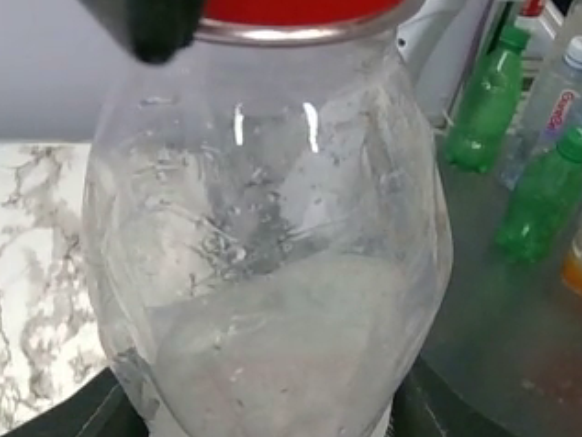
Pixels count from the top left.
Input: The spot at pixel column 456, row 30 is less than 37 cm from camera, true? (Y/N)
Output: N
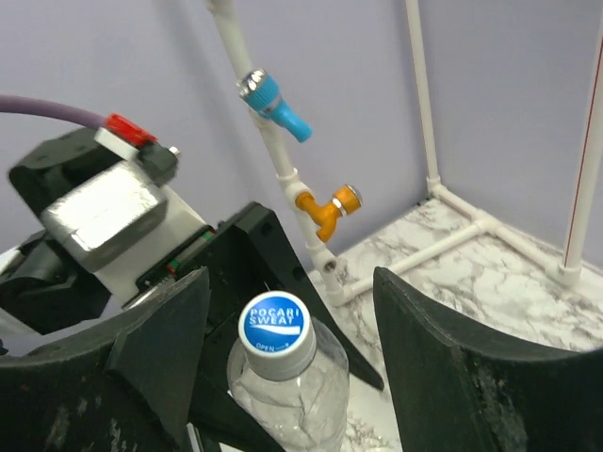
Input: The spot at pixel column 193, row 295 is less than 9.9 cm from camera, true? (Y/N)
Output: N
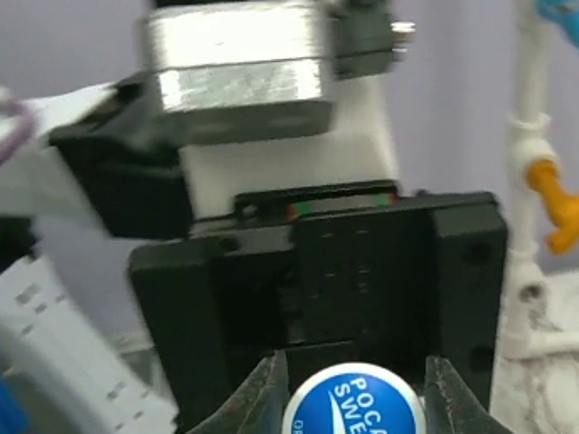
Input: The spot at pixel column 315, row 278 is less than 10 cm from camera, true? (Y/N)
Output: N
